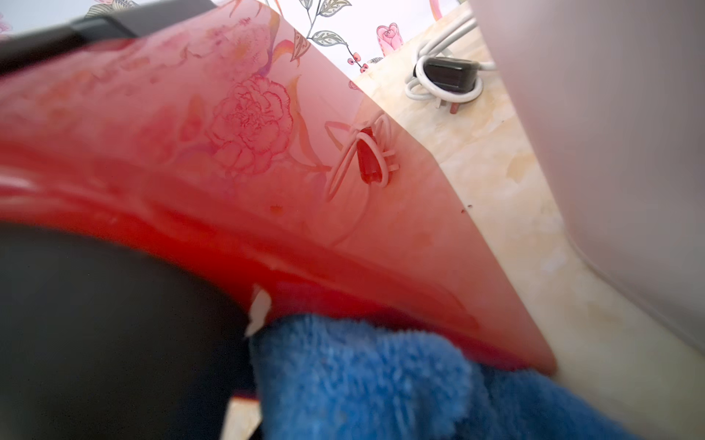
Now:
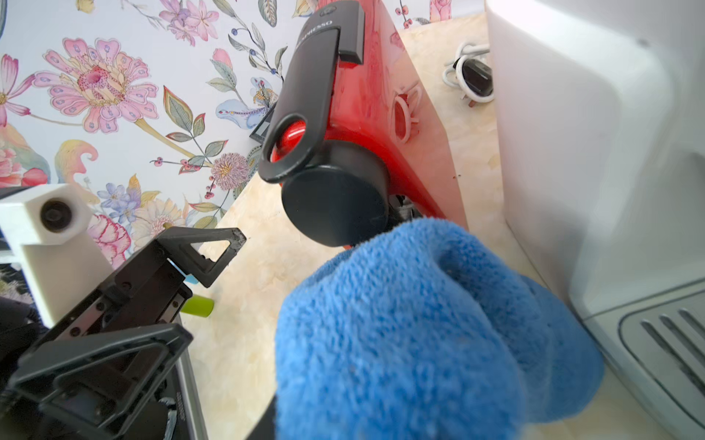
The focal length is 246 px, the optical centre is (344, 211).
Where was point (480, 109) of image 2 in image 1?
[467, 111]
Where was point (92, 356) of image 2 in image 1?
out of view
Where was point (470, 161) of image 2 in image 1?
[478, 180]
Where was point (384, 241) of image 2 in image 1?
moved
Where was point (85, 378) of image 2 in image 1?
out of view
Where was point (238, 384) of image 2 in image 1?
out of view
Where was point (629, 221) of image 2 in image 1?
out of view
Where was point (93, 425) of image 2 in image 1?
out of view
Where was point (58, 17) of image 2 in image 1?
out of view
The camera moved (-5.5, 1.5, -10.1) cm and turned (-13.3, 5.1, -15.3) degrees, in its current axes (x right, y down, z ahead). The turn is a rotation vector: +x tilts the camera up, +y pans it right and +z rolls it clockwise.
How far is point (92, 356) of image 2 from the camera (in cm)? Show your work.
In image 1: out of view, so can't triangulate
Depth ≈ 12.9 cm
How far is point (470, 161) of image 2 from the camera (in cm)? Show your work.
In image 1: (478, 180)
Lens distortion: small
Corrected for the turn = (478, 180) rotated by (13.3, -5.1, 15.3) degrees = (467, 157)
Disparity in y = 157 − 161 = -4 px, too small to triangulate
Depth ≈ 28.8 cm
